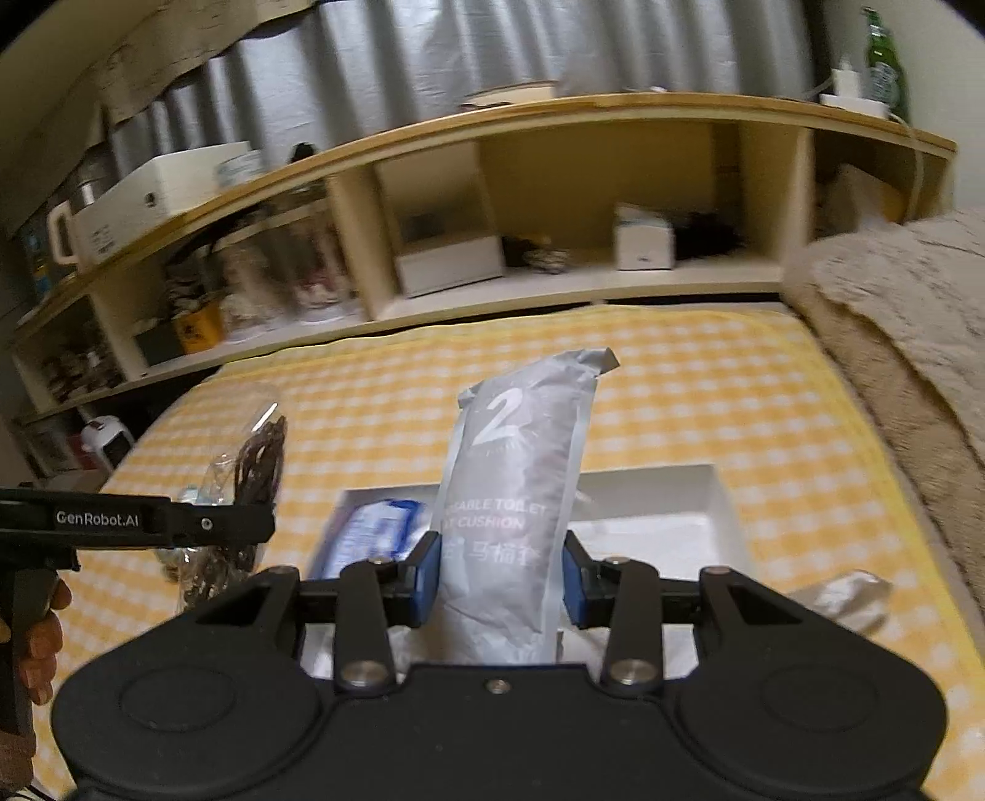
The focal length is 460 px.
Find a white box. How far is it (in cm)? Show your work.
Pixel: (439, 268)
Opposite edges: (398, 274), (502, 249)
Apparent size = √((502 - 398)² + (274 - 249)²) = 107 px
Physical size ≈ 17.8 cm
Depth = focal length · physical size / apparent size = 460 · 17.8 / 107 = 76.5 cm
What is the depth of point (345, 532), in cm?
34.3
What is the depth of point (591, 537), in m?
0.354
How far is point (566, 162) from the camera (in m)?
0.727
